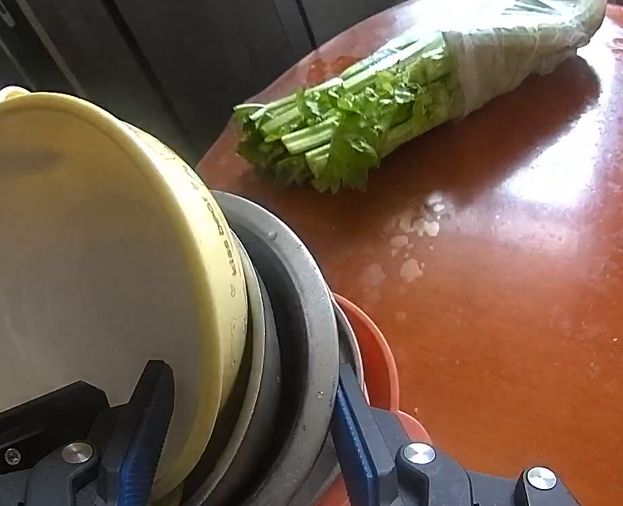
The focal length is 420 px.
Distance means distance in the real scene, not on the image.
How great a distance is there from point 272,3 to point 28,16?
3.259 ft

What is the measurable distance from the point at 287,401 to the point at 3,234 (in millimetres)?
105

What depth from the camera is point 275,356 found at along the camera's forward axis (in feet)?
0.343

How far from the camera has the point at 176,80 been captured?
3.292 feet

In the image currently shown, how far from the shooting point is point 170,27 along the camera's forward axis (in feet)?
2.780

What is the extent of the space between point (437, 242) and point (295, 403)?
16.7 centimetres

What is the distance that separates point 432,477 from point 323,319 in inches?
2.15

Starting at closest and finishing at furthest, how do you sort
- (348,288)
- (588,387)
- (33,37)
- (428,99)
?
(588,387) < (348,288) < (428,99) < (33,37)

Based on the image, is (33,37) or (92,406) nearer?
(92,406)

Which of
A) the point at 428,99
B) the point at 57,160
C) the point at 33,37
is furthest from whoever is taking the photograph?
the point at 33,37

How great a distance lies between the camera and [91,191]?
11.6 centimetres

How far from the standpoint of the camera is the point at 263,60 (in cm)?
82.6

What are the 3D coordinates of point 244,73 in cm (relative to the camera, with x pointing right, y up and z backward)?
(-14.3, 40.8, -88.3)

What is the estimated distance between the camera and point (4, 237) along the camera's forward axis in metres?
0.111

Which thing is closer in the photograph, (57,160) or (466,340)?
(57,160)

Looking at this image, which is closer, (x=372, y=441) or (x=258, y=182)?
(x=372, y=441)

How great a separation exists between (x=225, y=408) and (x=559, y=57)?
39.8 cm

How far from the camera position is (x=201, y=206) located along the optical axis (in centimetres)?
8.8

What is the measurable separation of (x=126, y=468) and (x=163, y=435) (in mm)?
23

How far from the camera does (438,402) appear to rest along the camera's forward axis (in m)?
0.187

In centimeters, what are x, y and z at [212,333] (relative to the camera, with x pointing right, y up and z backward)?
(-1.9, -1.6, -7.9)

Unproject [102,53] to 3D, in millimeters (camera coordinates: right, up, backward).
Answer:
(-600, 604, -1035)

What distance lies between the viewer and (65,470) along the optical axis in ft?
0.208
